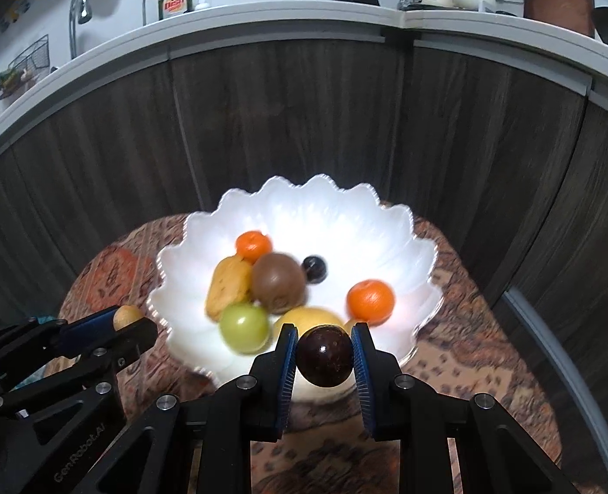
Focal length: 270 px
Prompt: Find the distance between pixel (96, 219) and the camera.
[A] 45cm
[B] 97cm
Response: A

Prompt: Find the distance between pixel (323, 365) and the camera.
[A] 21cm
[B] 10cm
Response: B

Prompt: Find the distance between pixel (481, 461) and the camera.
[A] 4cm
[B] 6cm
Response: A

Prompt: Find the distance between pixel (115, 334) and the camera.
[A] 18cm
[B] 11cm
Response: B

